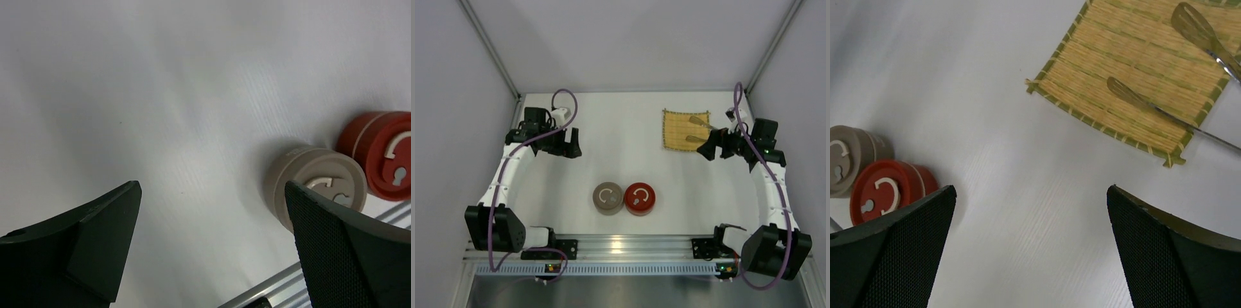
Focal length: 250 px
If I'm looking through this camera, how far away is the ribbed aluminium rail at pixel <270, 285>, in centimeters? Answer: 38.3 centimeters
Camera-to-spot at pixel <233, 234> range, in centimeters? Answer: 35.2 centimeters
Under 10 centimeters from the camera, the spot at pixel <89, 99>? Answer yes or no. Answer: no
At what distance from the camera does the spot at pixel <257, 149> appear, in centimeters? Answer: 33.2 centimeters
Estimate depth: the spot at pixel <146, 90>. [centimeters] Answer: 28.8 centimeters
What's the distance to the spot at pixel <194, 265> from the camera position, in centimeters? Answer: 34.8 centimeters
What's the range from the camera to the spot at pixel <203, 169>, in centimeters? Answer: 32.2 centimeters
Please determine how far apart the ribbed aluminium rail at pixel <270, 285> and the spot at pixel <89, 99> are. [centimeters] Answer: 36.3 centimeters
